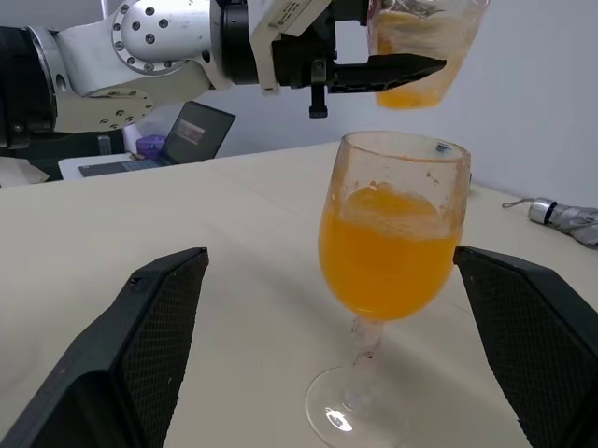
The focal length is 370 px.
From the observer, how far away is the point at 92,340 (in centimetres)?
6.0

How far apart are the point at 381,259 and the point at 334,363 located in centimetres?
13.9

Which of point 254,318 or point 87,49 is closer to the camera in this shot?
point 87,49

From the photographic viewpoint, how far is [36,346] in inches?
10.63

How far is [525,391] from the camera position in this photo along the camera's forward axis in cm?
7.2

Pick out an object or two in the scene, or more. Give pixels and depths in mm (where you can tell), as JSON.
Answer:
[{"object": "bottle", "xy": [421, 51], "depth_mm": 226}, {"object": "wine glass", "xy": [392, 272]}]

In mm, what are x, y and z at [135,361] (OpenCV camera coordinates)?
(-26, 23, 60)

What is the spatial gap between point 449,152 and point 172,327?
6.39 inches

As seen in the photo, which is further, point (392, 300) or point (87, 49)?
point (87, 49)

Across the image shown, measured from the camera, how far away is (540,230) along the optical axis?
0.534 metres

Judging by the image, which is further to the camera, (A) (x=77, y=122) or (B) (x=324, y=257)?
(A) (x=77, y=122)

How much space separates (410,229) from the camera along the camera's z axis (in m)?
0.163

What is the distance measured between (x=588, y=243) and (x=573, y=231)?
26 millimetres

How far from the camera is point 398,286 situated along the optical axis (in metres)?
0.173

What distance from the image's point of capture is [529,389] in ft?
0.232

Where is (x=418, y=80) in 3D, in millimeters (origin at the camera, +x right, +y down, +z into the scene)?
(81, -94, 238)

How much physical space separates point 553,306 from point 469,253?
0.102 feet

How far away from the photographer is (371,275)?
0.570 ft
